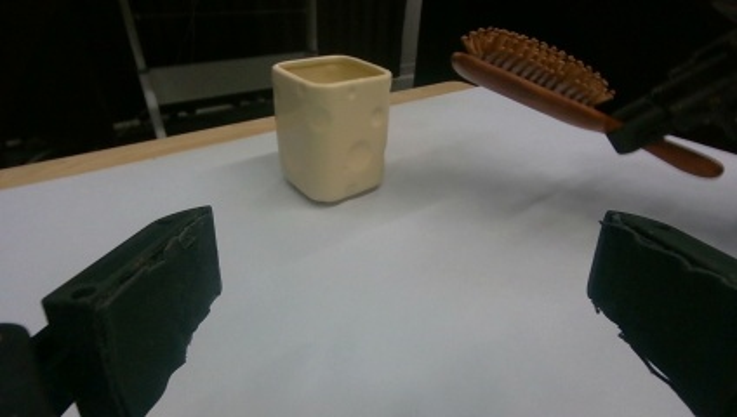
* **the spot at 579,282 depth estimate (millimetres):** 280
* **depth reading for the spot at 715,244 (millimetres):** 326
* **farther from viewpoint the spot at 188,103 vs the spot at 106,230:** spot at 188,103
